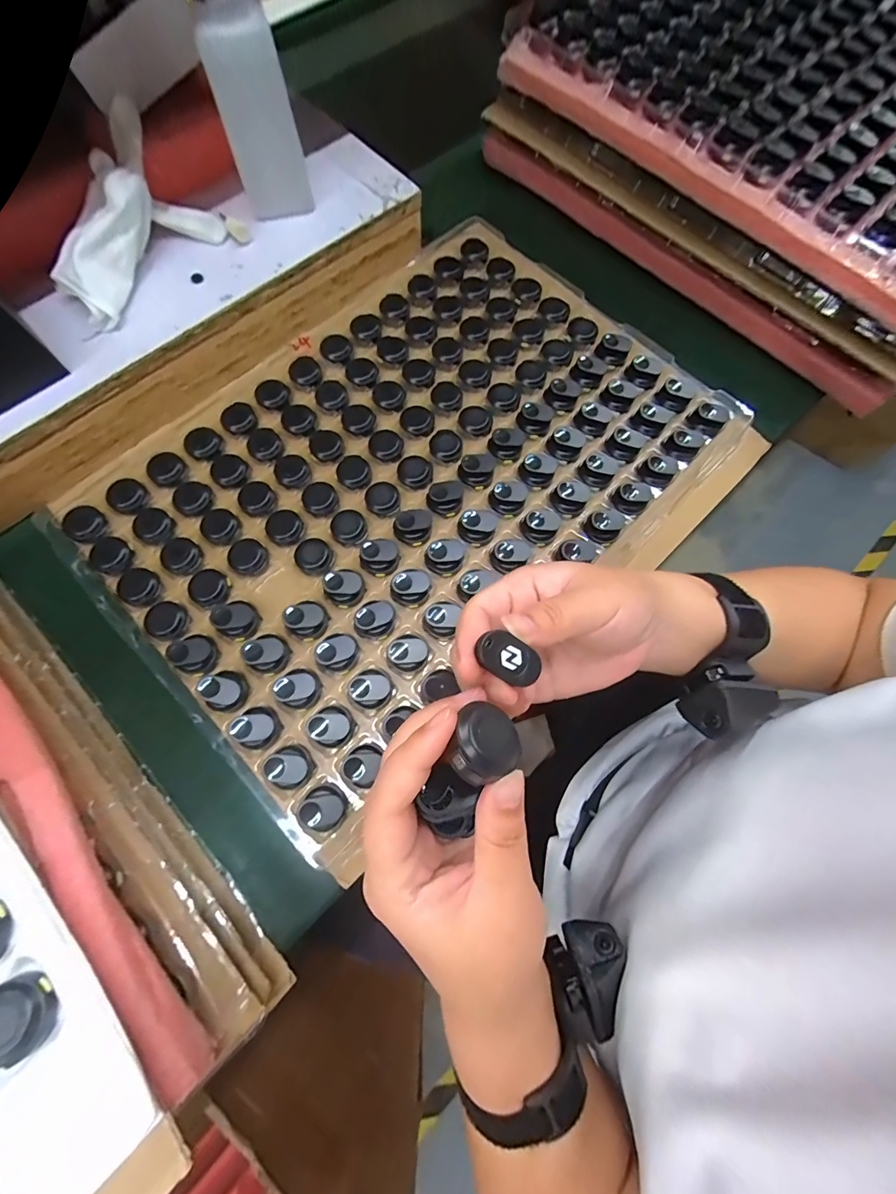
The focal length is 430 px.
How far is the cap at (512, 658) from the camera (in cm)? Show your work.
Opposite edges: (479, 639), (537, 680)
Real size ≈ 3.0 cm
Apparent size = √((537 − 479)² + (680 − 639)²) = 71 px
Depth = focal length × real size / apparent size = 430 × 3.0 / 71 = 18.2 cm
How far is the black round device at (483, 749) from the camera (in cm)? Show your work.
Opposite edges: (482, 701), (482, 787)
Real size ≈ 3.4 cm
Apparent size = 787 − 701 = 86 px
Depth = focal length × real size / apparent size = 430 × 3.4 / 86 = 17.0 cm
